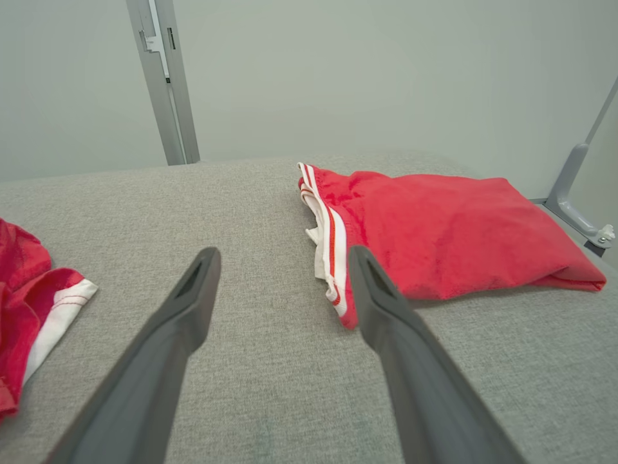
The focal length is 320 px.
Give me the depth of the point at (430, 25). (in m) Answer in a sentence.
That's 0.637 m.
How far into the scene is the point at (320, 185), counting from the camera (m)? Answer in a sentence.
The point at (320, 185) sits about 0.291 m away.
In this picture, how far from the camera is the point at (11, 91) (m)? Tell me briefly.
0.526 m from the camera.
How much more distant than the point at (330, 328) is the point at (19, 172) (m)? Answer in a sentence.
The gap is 0.410 m.
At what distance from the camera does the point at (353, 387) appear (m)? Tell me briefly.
0.175 m or so.
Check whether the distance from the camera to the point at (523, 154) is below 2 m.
yes
